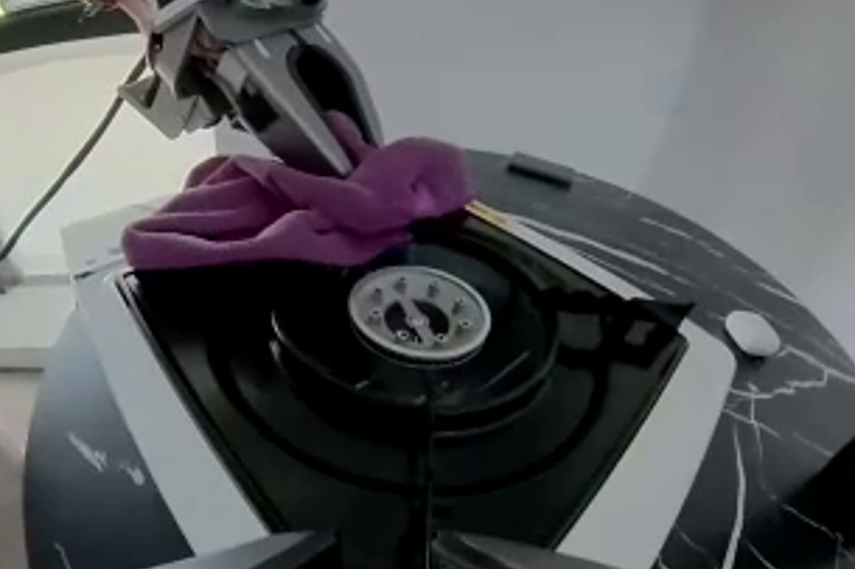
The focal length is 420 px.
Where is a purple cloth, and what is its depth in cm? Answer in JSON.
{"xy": [242, 206], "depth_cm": 21.0}
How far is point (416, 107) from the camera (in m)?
0.807
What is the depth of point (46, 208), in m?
1.105
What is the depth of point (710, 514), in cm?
21.2
